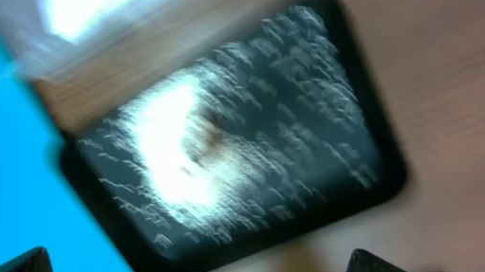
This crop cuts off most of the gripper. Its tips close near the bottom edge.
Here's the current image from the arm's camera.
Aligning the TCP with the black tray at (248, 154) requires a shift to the right.
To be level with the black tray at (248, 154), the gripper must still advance 7.7 inches.
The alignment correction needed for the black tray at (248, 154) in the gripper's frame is 1.8 inches right and 2.1 inches down.
